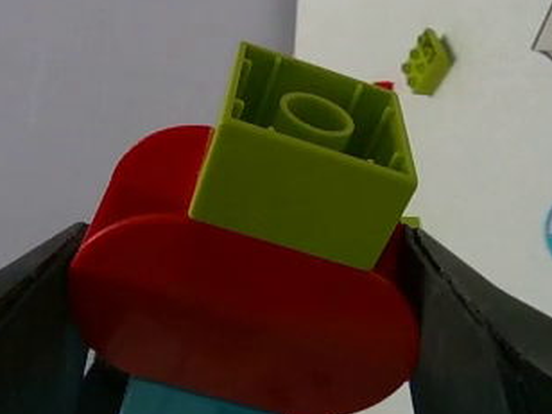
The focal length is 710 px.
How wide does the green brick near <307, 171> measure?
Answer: 3.1 cm
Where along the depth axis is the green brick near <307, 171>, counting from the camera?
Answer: 10.5 cm
